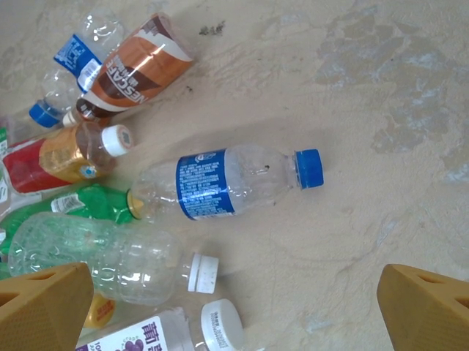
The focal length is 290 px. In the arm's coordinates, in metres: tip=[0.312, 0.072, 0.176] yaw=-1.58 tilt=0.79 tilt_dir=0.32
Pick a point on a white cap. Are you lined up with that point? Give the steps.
White cap: pixel (220, 321)
Where the gripper would land, going straight down: (295, 262)
Gap right in the image ≈ -0.052 m
Gap up in the image ≈ -0.041 m
Image right, in the arm's axes = (cos(yaw), sin(yaw)) = (cos(-1.58), sin(-1.58)) = (-0.009, -1.000)
Image up, in the arm's axes = (-sin(yaw), cos(yaw)) = (1.000, -0.009)
Move = gap right * image right + gap up * image up = -0.052 * (-0.009, -1.000) + (-0.041) * (1.000, -0.009) = (-0.041, 0.052) m
Target = tip + move = (0.312, 0.072) + (-0.041, 0.052) = (0.271, 0.124) m
Length of the move = sqrt((-0.041)^2 + 0.052^2) = 0.066 m
Lined up (within 0.02 m)? 0.066 >= 0.02, so no
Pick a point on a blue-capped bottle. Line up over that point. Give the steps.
Blue-capped bottle: pixel (233, 180)
Where the gripper would land, going straight down: (295, 262)
Gap right in the image ≈ -0.038 m
Gap up in the image ≈ 0.060 m
Image right, in the arm's axes = (cos(yaw), sin(yaw)) = (cos(-1.58), sin(-1.58)) = (-0.009, -1.000)
Image up, in the arm's axes = (-sin(yaw), cos(yaw)) = (1.000, -0.009)
Move = gap right * image right + gap up * image up = -0.038 * (-0.009, -1.000) + 0.060 * (1.000, -0.009) = (0.060, 0.037) m
Target = tip + move = (0.312, 0.072) + (0.060, 0.037) = (0.372, 0.109) m
Length of the move = sqrt(0.060^2 + 0.037^2) = 0.070 m
Lined up already (within 0.02 m)? 0.070 >= 0.02, so no
